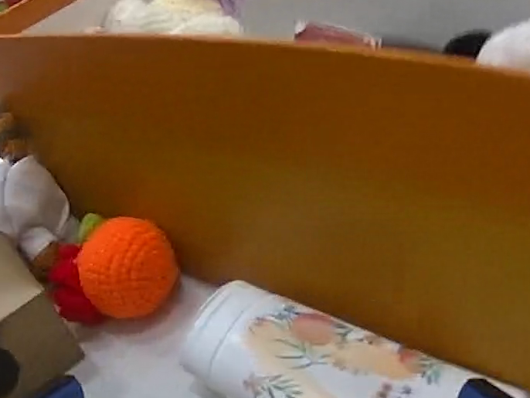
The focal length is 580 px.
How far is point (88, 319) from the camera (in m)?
0.24
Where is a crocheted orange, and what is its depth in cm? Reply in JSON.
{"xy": [128, 265], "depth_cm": 22.6}
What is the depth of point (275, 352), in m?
0.19
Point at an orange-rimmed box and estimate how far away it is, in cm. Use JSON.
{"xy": [494, 220], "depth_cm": 14.6}
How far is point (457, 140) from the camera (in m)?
0.14
